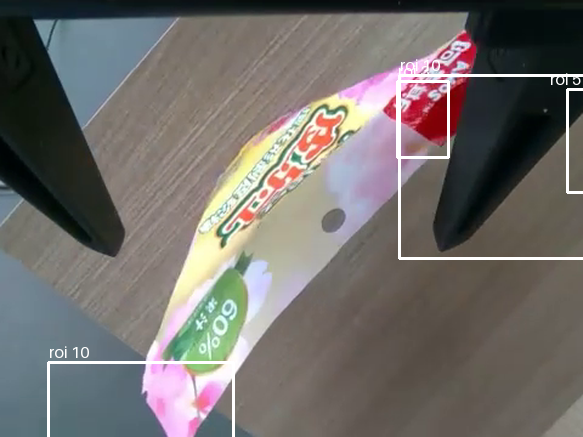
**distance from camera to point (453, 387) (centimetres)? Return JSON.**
{"answer_cm": 34.3}

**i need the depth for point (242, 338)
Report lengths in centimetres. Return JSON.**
{"answer_cm": 11.7}

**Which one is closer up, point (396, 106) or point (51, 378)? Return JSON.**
{"answer": "point (396, 106)"}

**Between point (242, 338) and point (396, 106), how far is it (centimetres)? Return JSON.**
{"answer_cm": 8.3}

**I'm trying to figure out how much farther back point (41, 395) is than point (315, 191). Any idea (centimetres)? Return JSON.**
{"answer_cm": 120.2}

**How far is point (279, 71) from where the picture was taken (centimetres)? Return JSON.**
{"answer_cm": 29.9}

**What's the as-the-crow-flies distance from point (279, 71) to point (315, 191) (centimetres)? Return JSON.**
{"answer_cm": 20.5}

